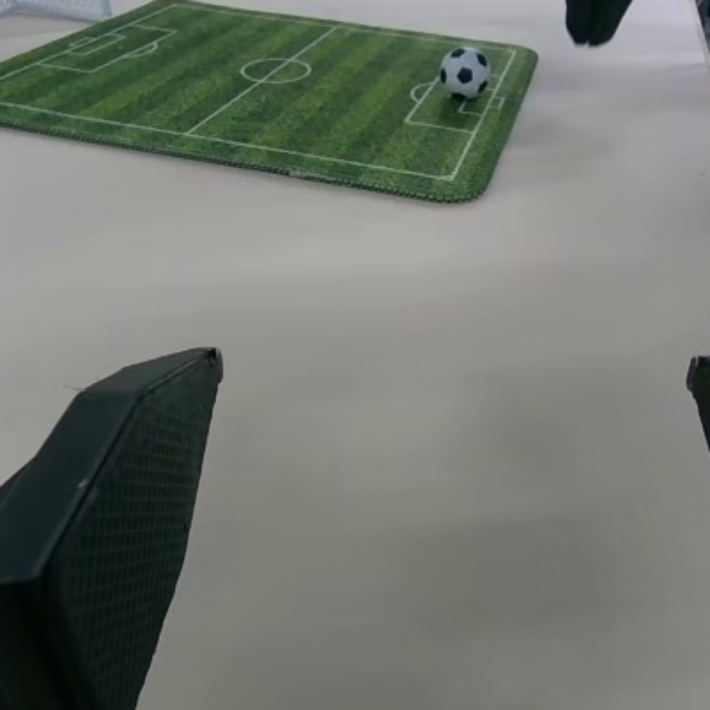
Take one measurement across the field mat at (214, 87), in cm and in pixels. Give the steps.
Real span ≈ 22.1 cm
Opposite edges: (7, 59), (512, 128)
Apparent span = √((512 − 7)² + (128 − 59)²) = 510 px
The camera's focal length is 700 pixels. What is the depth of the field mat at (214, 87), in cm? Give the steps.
Distance from the camera = focal length × real span ÷ apparent span = 700 × 22.1 ÷ 510 = 30.3 cm
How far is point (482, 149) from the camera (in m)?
0.260
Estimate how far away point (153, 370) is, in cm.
8.6
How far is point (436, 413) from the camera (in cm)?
15.3
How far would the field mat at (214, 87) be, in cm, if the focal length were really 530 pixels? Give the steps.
Distance from the camera = focal length × real span ÷ apparent span = 530 × 22.1 ÷ 510 = 23.0 cm
